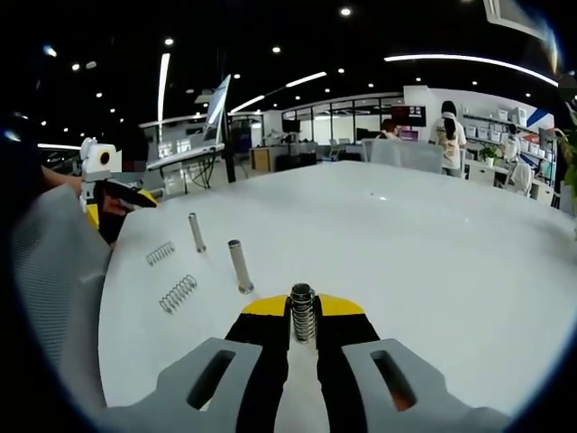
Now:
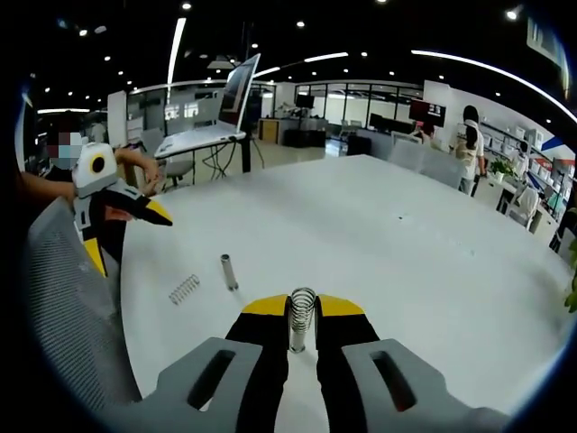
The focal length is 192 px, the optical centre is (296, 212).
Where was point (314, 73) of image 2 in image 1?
[297, 97]
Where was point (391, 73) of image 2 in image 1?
[370, 85]
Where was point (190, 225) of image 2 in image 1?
[177, 219]
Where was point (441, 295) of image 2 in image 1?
[419, 242]
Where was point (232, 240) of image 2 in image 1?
[210, 222]
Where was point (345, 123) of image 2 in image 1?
[334, 142]
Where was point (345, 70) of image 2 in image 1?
[327, 90]
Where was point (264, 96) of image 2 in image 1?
[253, 126]
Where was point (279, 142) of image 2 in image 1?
[272, 169]
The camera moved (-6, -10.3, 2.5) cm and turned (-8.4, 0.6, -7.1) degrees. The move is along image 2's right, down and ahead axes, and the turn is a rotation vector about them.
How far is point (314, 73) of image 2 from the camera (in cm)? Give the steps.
Same point in image 1: (297, 97)
Lens distortion: too large to triangulate
Depth ≈ 448.0 cm
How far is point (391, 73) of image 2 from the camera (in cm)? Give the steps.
Same point in image 1: (370, 85)
Lens distortion: too large to triangulate
Depth ≈ 359.7 cm
